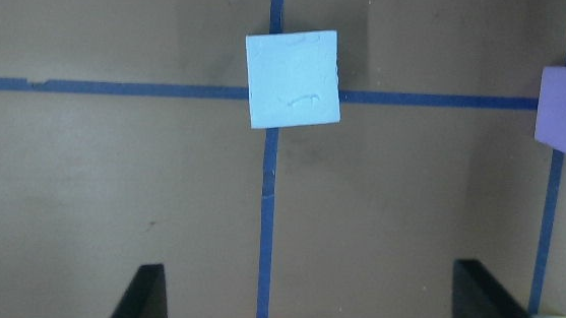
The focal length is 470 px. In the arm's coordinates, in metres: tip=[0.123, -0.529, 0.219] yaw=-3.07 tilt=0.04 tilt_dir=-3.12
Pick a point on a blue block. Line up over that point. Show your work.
Blue block: pixel (291, 66)
Spot straight below the gripper: (276, 142)
Error right in the image: about 0.009 m
Error up in the image: about 0.064 m
Image right, in the arm's axes = (cos(yaw), sin(yaw)) = (cos(-3.07), sin(-3.07)) = (-0.997, -0.072)
Image up, in the arm's axes = (-sin(yaw), cos(yaw)) = (0.072, -0.997)
Move = error right * image right + error up * image up = 0.009 * (-0.997, -0.072) + 0.064 * (0.072, -0.997) = (-0.004, -0.064) m
Target = tip + move = (0.123, -0.529) + (-0.004, -0.064) = (0.119, -0.593) m
Distance to move = sqrt((-0.004)^2 + (-0.064)^2) = 0.064 m
Lined up before the move (within 0.02 m)? 0.064 >= 0.02, so no
